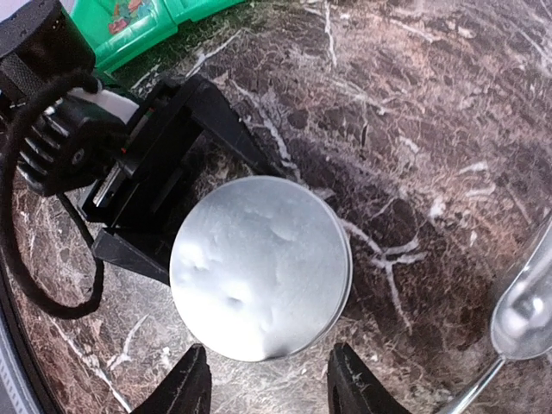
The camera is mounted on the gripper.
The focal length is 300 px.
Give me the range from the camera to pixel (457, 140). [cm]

17.1 cm

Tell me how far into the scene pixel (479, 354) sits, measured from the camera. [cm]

13.6 cm

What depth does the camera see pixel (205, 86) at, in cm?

14.8 cm

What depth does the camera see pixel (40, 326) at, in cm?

24.3 cm

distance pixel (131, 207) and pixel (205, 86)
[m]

0.091 m

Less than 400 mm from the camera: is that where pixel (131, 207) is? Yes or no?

yes

